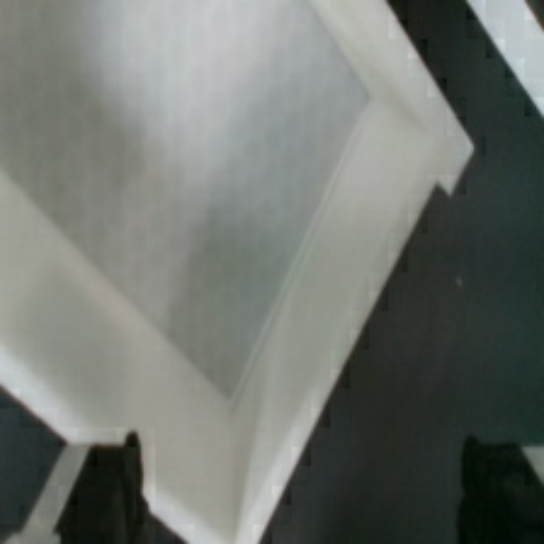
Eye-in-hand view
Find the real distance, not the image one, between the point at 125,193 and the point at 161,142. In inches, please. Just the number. 0.6
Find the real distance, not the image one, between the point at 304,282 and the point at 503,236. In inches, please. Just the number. 3.0
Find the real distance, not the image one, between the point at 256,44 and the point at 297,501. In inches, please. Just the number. 3.9
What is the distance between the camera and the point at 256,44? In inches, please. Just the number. 4.5
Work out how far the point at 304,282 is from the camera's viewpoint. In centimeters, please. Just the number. 12.4
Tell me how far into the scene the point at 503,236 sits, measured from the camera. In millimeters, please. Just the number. 141
